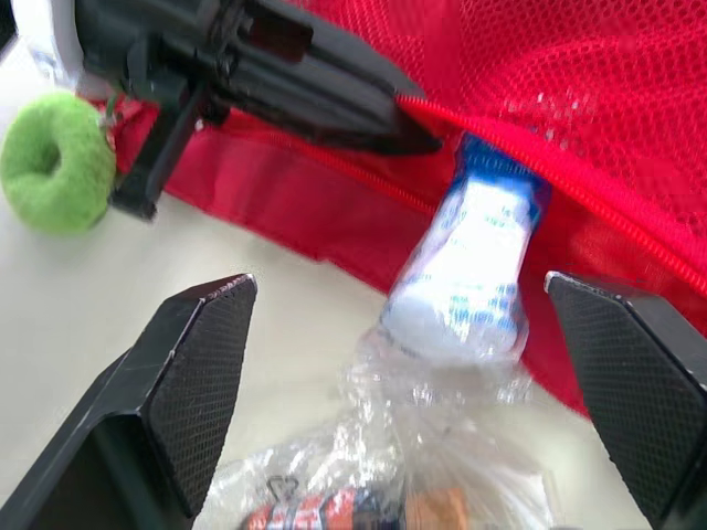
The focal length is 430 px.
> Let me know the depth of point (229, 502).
approximately 13.9 cm
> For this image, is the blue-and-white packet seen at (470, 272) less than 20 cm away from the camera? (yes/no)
yes
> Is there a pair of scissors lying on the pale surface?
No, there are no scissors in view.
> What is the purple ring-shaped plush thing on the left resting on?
The ring-shaped plush thing is green, not purple, and it rests on a pale surface.
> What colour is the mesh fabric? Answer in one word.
Red
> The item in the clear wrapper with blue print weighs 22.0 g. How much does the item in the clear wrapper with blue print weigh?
22.0 g
